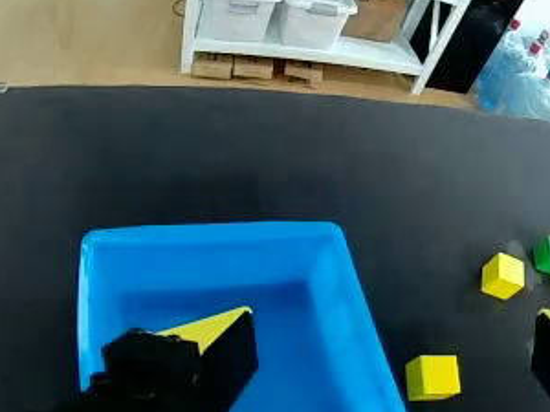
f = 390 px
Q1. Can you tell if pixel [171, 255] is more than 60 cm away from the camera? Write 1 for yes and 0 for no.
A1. 0

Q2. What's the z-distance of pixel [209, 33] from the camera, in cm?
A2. approx. 143.6 cm

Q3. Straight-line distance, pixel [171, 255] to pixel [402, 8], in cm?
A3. approx. 165.7 cm

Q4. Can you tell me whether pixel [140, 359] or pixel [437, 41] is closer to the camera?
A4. pixel [140, 359]

